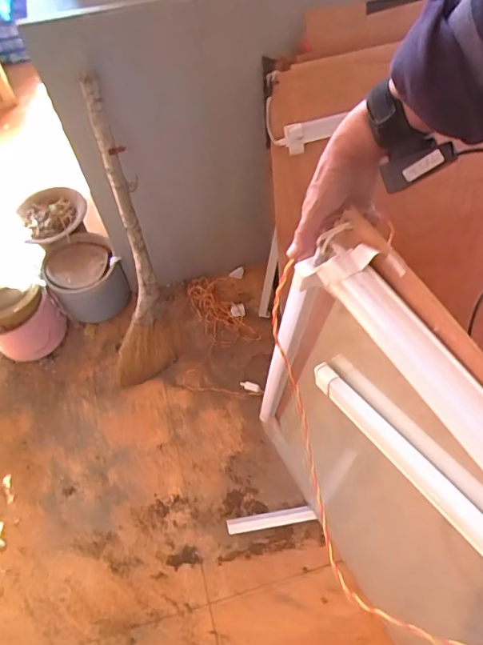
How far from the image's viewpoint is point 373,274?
0.484m

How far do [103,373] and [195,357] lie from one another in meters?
0.251

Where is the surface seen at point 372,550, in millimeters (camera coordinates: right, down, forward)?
(298, 518, 1041)

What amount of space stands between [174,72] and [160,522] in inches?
39.25

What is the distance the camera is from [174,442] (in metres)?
1.168

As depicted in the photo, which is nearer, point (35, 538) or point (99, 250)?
point (35, 538)

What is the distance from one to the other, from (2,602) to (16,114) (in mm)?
1625

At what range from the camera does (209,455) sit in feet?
3.817

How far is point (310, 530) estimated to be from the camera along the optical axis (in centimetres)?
106.4

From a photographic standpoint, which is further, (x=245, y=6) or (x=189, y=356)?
(x=189, y=356)

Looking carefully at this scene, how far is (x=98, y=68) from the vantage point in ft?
2.767

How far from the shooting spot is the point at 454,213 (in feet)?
3.291

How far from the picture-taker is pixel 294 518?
3.524 ft

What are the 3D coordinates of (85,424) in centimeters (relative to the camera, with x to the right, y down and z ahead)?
(-40.4, 26.5, 118.8)

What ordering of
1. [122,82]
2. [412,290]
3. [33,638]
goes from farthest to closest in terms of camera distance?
[33,638] → [122,82] → [412,290]

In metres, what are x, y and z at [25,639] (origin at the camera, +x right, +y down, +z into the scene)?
(-0.464, 0.683, 0.985)

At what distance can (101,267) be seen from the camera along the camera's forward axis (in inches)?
50.35

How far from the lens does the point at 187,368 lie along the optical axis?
1278mm

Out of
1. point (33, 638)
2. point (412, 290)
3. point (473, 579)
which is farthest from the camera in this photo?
point (33, 638)

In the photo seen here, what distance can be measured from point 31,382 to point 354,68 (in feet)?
3.562

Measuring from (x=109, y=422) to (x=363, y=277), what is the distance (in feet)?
2.980

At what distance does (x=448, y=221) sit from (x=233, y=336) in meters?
0.629

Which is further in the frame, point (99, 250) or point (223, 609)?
point (99, 250)
